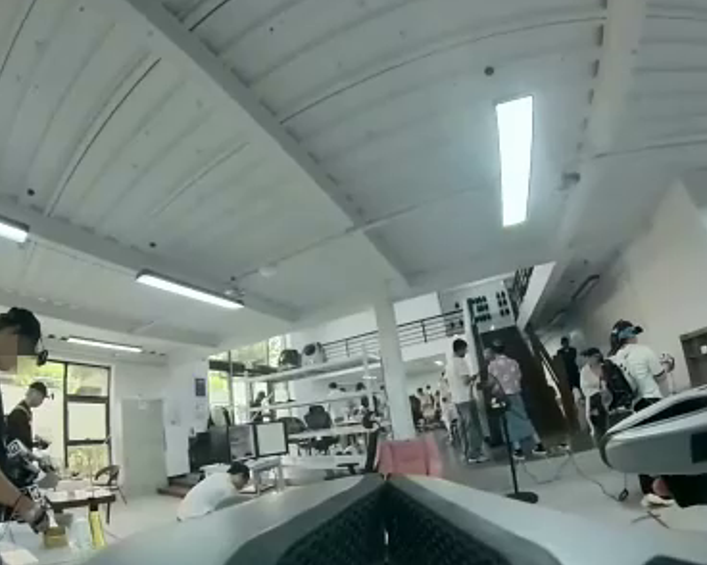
pixel x=437, y=93 or pixel x=450, y=129 in front	pixel x=437, y=93
nearer the camera, pixel x=456, y=175 or pixel x=554, y=258	pixel x=456, y=175
pixel x=554, y=210 distance from lens	9 feet
pixel x=502, y=466 observed depth	9 feet
pixel x=269, y=154 range from camera	6 feet
distance pixel x=554, y=210 to pixel x=450, y=129	6 feet
